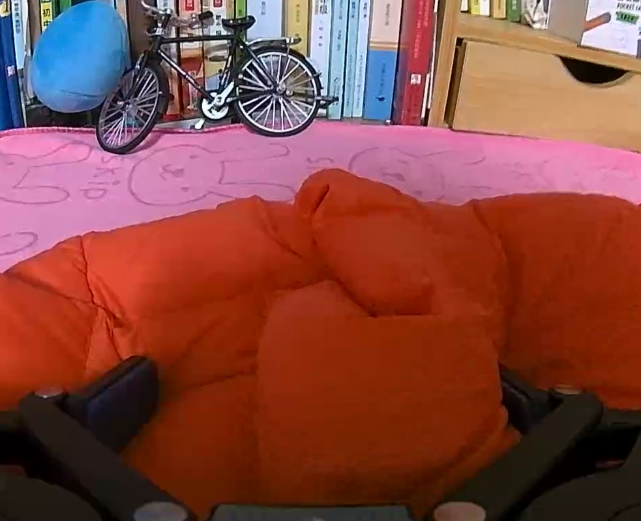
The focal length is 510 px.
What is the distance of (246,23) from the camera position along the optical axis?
0.334 meters

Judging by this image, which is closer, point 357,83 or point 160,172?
point 160,172

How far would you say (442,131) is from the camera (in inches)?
13.88

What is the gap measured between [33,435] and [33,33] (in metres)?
0.321

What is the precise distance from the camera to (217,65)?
0.336m

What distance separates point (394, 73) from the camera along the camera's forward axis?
35.2 centimetres

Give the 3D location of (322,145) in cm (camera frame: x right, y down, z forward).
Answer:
(0.2, -7.6, 33.2)

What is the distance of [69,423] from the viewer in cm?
7.8

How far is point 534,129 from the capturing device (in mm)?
348

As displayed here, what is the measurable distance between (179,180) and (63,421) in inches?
8.75

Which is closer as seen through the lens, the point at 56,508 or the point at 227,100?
the point at 56,508

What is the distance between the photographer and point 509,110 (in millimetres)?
340

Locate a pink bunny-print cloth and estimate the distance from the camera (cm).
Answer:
(54,185), 27.2 cm

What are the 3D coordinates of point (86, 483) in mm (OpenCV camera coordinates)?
(-33, 32, 63)

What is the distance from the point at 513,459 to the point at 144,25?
34.2cm

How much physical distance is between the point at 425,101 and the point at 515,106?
0.218ft

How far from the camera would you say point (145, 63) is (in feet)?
1.005

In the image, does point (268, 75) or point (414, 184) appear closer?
point (414, 184)
